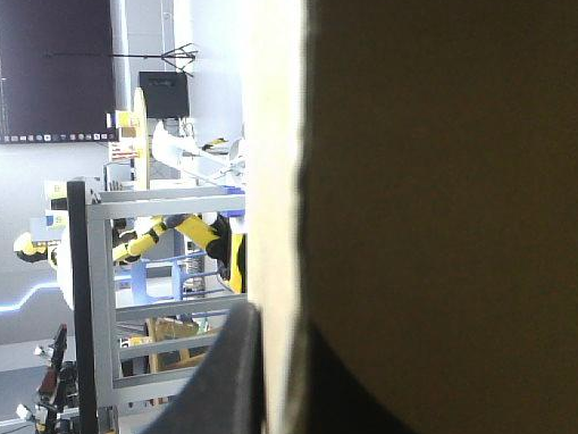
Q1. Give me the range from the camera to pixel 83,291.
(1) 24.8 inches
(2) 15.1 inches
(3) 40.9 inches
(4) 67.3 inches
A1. (4) 67.3 inches

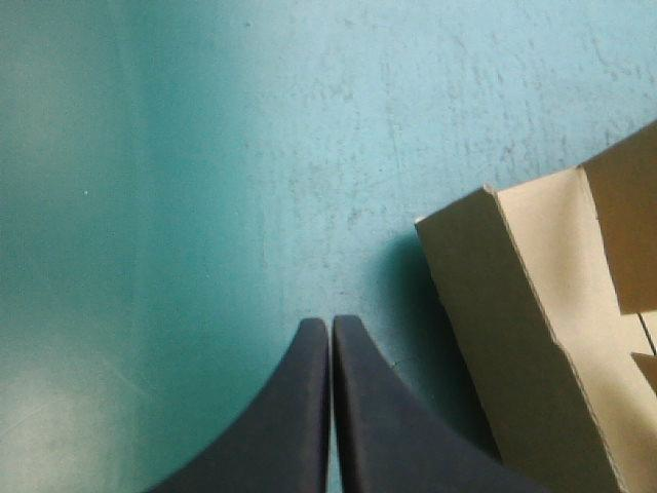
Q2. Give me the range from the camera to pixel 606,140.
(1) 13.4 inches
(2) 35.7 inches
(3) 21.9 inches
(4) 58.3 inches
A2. (1) 13.4 inches

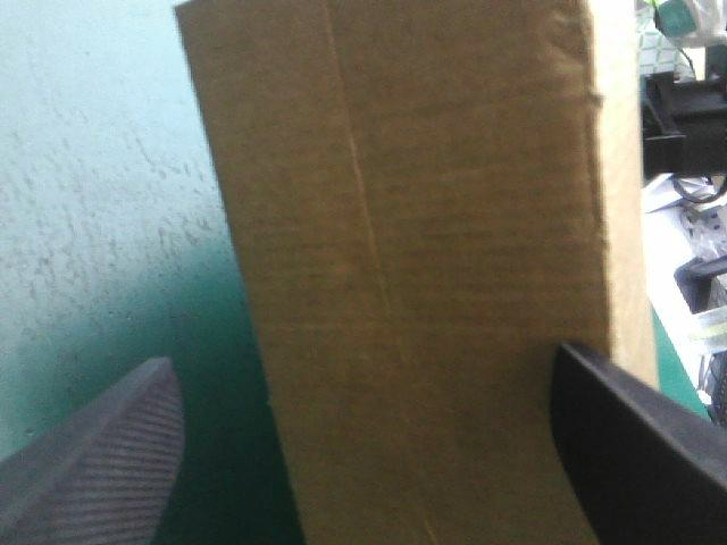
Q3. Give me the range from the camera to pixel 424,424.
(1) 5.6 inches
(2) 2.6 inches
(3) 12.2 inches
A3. (1) 5.6 inches

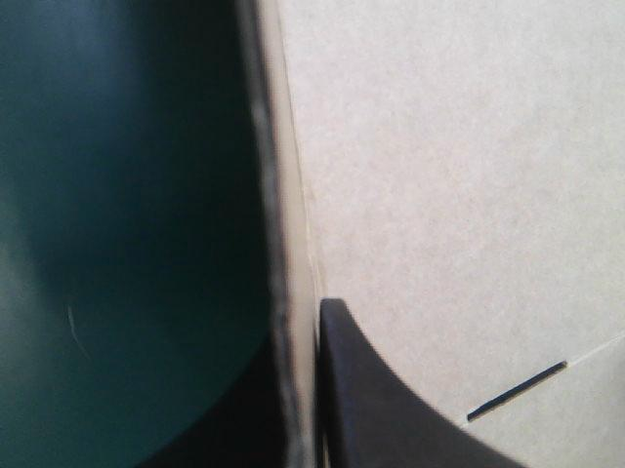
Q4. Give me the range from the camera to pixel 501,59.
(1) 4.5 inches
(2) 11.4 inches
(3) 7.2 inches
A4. (3) 7.2 inches

